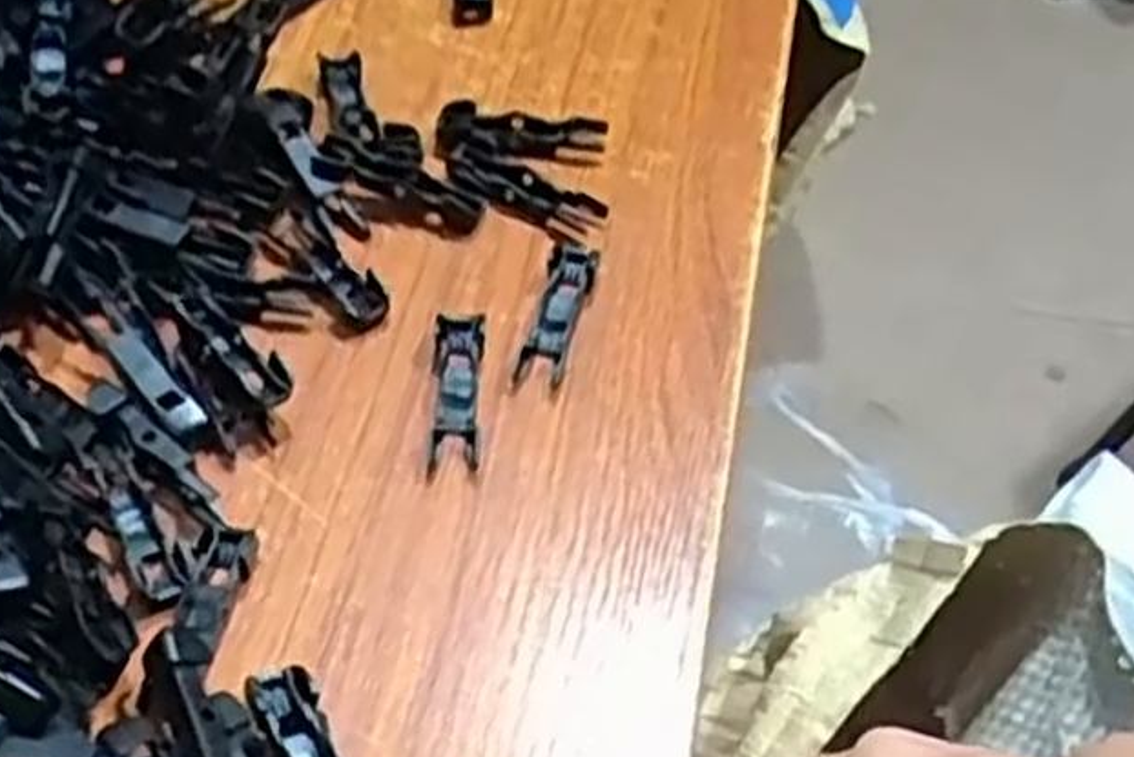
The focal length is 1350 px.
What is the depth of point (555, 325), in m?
0.395
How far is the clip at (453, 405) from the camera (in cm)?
37.8
